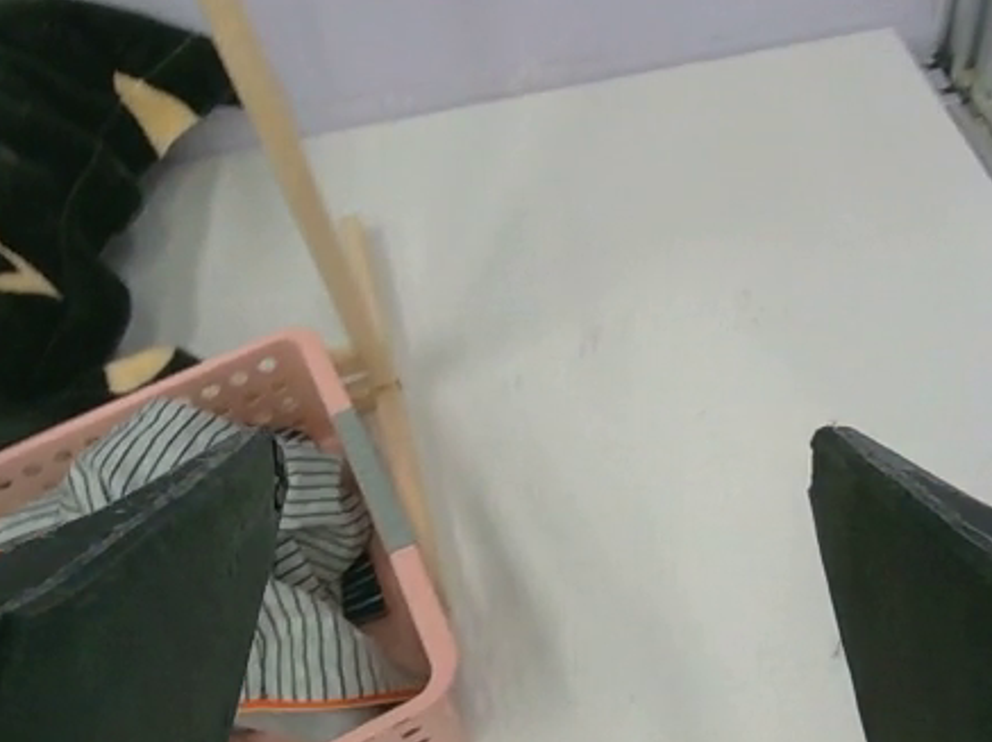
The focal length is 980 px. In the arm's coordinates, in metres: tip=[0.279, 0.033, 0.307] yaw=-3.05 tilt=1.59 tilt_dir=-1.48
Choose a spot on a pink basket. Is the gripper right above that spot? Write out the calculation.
Pink basket: at (264, 386)
Going straight down, the gripper lands: below the picture
Offset right in the picture ≈ -0.177 m
Offset up in the picture ≈ 0.213 m
Picture right, in the arm's axes = (cos(yaw), sin(yaw)) = (cos(-3.05), sin(-3.05)) = (-0.996, -0.091)
Picture up, in the arm's axes = (-sin(yaw), cos(yaw)) = (0.091, -0.996)
Move = offset right × picture right + offset up × picture up = -0.177 × (-0.996, -0.091) + 0.213 × (0.091, -0.996) = (0.196, -0.196) m
Target = tip + move = (0.279, 0.033) + (0.196, -0.196) = (0.475, -0.163) m
Distance to move = √(0.196² + (-0.196)²) = 0.277 m
Lined up (within 0.02 m)? 0.277 ≥ 0.02, so no
